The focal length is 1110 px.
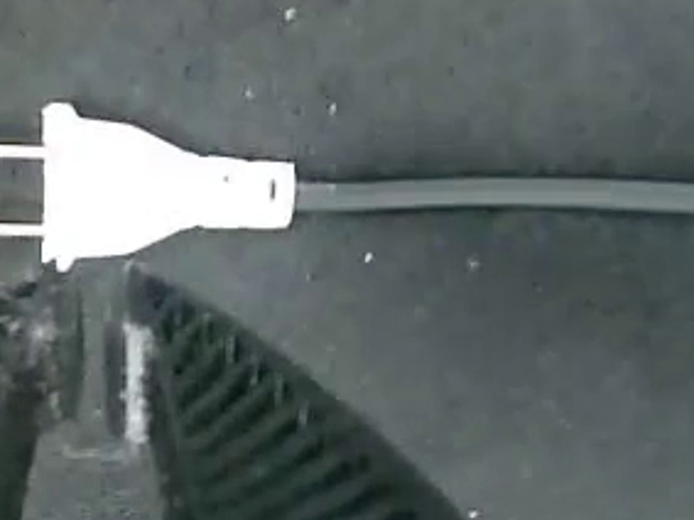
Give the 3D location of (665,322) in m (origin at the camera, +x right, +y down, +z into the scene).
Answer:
(0.050, 0.009, 0.192)

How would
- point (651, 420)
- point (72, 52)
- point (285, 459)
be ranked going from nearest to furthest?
1. point (285, 459)
2. point (72, 52)
3. point (651, 420)

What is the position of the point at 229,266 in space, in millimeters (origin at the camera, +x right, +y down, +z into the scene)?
(-19, 1, 180)

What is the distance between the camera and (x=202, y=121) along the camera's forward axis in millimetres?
170

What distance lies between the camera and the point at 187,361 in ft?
0.382

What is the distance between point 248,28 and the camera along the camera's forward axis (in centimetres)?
16.5

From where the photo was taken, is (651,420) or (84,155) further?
(651,420)

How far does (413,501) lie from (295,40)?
0.088 meters

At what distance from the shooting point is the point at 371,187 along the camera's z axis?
17.8 centimetres

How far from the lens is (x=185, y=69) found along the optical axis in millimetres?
166

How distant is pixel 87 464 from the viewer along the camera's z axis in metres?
0.191

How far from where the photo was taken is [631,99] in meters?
0.177

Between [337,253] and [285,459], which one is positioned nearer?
[285,459]

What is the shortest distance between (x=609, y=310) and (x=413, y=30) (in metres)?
0.057

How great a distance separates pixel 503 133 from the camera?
17.7cm

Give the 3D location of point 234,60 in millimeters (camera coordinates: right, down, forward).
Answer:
(-17, -30, 167)

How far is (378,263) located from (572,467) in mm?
50

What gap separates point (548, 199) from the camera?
7.14 inches

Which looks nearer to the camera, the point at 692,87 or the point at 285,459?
the point at 285,459

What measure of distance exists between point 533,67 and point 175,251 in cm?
6.2

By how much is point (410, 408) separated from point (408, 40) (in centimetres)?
6.2

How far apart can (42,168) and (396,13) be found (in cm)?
5.9

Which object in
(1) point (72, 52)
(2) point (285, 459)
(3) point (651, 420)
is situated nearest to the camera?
(2) point (285, 459)
